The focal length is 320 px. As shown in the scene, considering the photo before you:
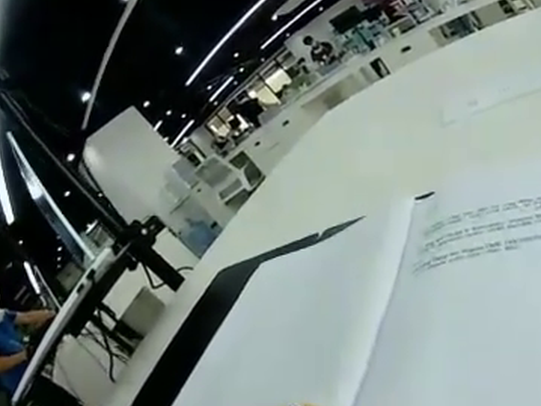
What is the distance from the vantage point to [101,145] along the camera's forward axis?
163.29 inches

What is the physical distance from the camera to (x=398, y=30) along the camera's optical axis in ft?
8.417

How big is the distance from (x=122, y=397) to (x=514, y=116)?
513 millimetres

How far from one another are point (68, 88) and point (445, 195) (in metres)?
4.264

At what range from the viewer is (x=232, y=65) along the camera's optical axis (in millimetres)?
5482

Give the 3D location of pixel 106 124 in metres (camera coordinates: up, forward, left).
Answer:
(1.306, 4.335, 2.477)

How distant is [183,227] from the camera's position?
13.568ft

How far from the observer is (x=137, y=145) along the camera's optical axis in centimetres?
441.4

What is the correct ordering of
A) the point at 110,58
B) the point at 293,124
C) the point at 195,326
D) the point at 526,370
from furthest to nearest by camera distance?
the point at 110,58 → the point at 293,124 → the point at 195,326 → the point at 526,370

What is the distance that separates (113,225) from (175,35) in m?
4.543

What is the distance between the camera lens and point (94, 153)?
4111mm

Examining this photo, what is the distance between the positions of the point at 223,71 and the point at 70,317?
578.0cm

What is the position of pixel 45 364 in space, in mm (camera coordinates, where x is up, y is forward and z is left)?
(-192, 307, 307)

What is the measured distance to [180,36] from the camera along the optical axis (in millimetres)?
4216

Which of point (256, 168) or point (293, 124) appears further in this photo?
point (256, 168)

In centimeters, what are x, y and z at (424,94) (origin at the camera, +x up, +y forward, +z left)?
(17.7, 43.0, -22.7)

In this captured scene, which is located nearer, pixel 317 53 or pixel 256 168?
pixel 256 168

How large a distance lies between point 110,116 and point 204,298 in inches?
199.20

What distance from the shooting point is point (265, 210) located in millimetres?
495

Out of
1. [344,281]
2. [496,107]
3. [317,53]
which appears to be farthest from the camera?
[317,53]

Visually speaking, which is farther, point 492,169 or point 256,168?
point 256,168

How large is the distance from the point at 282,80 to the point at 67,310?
5.687 m

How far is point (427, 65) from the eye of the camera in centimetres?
61.2
